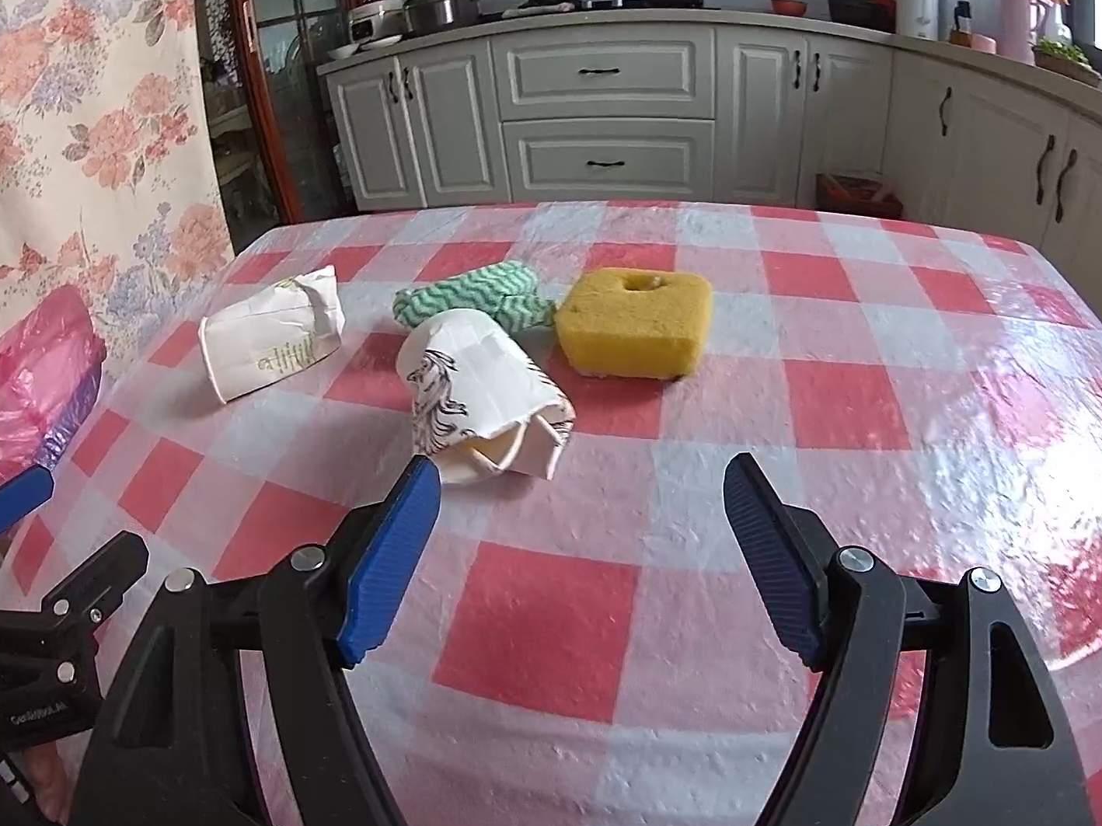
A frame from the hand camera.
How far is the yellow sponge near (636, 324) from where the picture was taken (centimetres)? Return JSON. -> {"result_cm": 20.1}
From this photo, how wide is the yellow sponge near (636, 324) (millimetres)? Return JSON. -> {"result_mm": 66}
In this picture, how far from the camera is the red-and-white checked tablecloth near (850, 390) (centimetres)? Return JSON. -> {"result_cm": 19.9}
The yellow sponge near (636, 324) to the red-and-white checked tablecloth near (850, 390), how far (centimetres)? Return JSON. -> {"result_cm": 10.7}
